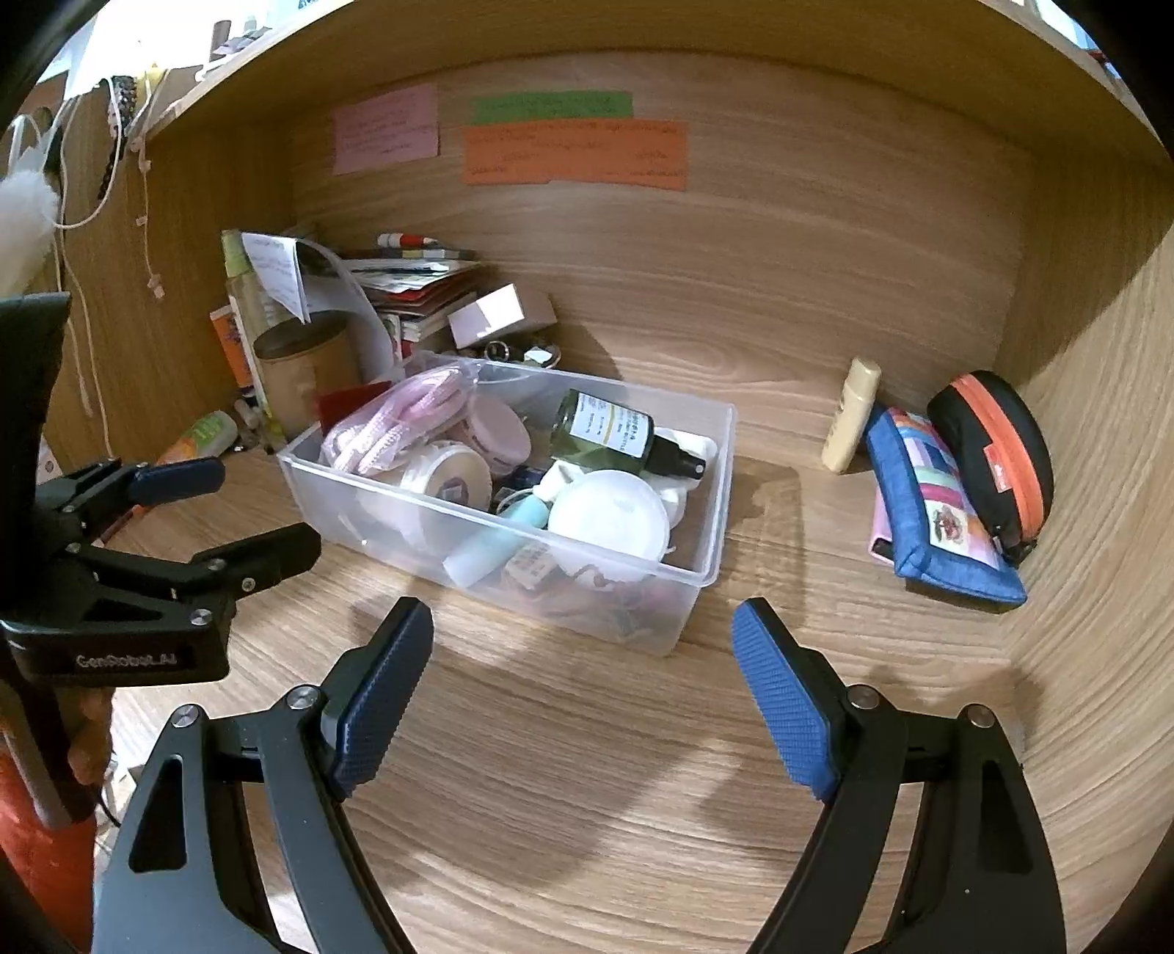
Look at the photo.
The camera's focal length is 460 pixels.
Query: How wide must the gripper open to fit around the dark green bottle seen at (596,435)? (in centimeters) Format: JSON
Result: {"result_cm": 3.4}
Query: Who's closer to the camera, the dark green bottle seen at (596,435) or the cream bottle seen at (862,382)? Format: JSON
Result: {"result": "dark green bottle"}
